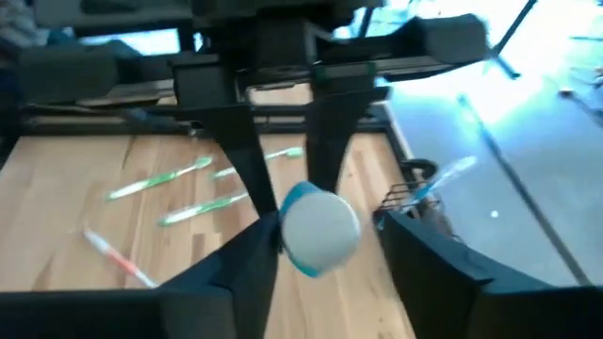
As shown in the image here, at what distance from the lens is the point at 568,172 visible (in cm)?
203.3

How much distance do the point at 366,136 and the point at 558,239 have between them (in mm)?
1662

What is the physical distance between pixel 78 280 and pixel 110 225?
0.289ft

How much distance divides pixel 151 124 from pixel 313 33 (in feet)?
1.842

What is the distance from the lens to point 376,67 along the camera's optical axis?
0.457ft

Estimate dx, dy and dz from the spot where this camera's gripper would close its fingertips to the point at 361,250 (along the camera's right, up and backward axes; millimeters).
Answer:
(82, -121, -413)

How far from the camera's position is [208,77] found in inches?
4.90

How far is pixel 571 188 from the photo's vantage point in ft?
6.369

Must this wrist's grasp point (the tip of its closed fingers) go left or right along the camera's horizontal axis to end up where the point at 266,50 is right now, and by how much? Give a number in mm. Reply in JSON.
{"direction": "left", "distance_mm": 27}

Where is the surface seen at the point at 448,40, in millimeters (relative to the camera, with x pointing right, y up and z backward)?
(59, 53, -125)

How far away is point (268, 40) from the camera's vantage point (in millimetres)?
121

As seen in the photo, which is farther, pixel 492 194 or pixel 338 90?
pixel 492 194

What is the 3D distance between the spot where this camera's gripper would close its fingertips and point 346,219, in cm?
1.6

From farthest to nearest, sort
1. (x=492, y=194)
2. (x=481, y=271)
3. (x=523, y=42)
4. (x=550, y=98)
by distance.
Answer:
(x=523, y=42) > (x=550, y=98) > (x=492, y=194) > (x=481, y=271)

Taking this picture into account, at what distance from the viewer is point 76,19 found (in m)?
0.702

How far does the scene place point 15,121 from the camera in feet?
1.758

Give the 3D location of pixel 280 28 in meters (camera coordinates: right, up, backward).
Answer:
(-0.011, 0.056, -0.120)

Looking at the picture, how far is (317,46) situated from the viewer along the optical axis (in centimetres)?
13.1

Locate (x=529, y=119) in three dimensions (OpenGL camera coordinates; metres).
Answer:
(1.731, 0.393, -2.357)

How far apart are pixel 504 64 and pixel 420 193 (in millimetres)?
3043

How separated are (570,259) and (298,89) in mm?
1796

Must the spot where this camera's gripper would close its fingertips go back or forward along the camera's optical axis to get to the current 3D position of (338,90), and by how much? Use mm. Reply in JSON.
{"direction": "forward", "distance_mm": 25}

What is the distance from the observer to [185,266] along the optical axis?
46.4 cm

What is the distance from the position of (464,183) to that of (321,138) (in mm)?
1956

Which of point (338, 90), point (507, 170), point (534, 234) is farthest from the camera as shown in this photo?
point (507, 170)

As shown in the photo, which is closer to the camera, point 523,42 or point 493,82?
point 493,82
